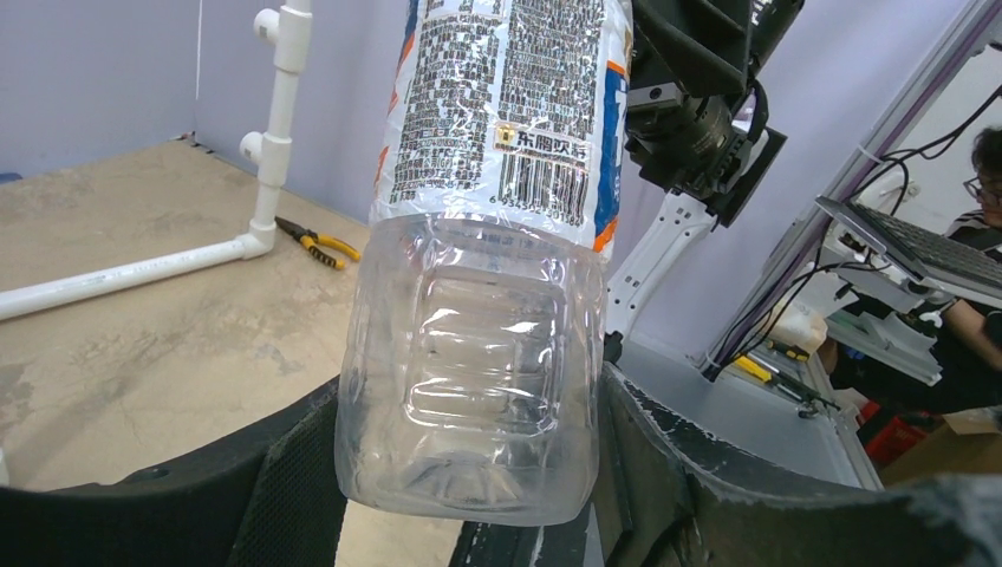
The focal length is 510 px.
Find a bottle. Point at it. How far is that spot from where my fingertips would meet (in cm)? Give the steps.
Where the fingertips would meet: at (481, 371), depth ≈ 14.8 cm
Bottle: at (468, 442), depth ≈ 10.3 cm
Forward = object depth − fingertip depth = 10.3 − 14.8 = -4.5 cm
Right of the fingertips ≈ 0.0 cm
Down from the fingertips ≈ 0.7 cm
Total distance = √(forward² + right² + down²) = √((-4.5)² + 0.0² + 0.7²) = 4.6 cm
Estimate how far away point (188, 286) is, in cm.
61.5
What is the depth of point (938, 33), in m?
0.62
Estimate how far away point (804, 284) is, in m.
0.78
